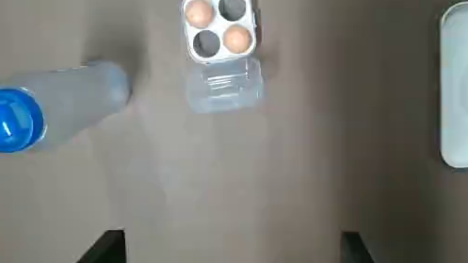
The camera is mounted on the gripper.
Forward gap along the gripper's axis between gripper tips and the egg carton near (208, 49)?

About 16.3 in.

The brown egg near (237, 37): nearer than 8 in to the end effector's fingertips?

No.

Where is the bottle near (34, 110) vertically relative to where my hand is pointing, in the wrist camera image?

1.3 in up.

side-to-side offset of the egg carton near (208, 49) from fingertips

2.7 in to the left.

How far must I push the gripper forward so the fingertips line up with the bottle near (34, 110)?

About 7.7 in.

how much do we shift the wrist sideways to center the fingers on the bottle near (34, 110)

8.2 in to the left.

